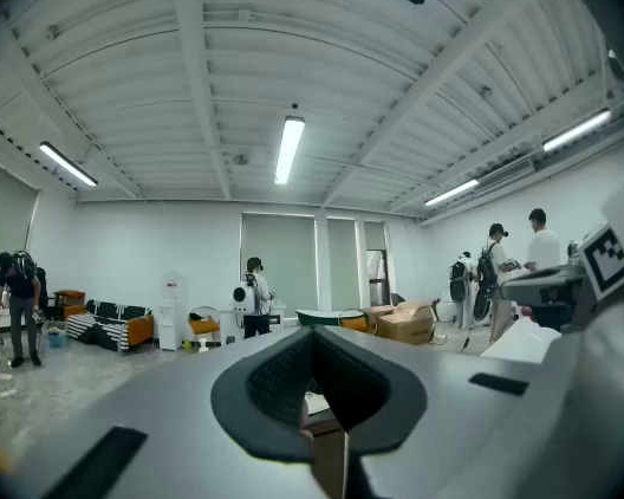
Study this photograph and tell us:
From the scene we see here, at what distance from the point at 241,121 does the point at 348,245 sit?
319.6cm

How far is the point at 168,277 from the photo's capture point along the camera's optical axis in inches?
99.93

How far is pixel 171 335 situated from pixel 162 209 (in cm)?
232.9

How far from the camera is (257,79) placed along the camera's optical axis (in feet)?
3.74

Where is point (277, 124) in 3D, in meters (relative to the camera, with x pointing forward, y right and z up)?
(1.718, -0.394, 1.405)

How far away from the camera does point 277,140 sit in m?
1.96

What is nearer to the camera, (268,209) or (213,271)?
(213,271)

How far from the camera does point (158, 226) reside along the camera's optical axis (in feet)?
9.02

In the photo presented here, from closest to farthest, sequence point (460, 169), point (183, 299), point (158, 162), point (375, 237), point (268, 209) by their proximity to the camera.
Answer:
point (158, 162) < point (460, 169) < point (183, 299) < point (268, 209) < point (375, 237)

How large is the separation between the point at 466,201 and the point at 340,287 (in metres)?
3.55

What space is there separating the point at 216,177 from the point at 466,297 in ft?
16.62

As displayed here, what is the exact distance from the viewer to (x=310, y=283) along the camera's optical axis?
3651 mm

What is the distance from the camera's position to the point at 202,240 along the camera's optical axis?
118.78 inches

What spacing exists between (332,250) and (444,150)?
2.81 m

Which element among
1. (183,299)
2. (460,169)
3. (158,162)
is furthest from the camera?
(183,299)

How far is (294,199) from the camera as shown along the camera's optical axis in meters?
3.41

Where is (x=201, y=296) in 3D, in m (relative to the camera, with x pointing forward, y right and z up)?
(2.849, -1.982, -0.856)

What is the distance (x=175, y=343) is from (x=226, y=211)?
2569 mm

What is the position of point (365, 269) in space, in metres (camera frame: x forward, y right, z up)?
(3.964, 1.232, -0.452)

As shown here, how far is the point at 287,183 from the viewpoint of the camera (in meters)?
3.06

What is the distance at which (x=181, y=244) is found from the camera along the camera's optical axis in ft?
9.41

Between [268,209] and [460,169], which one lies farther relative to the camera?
[268,209]

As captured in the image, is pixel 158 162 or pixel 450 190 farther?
pixel 450 190
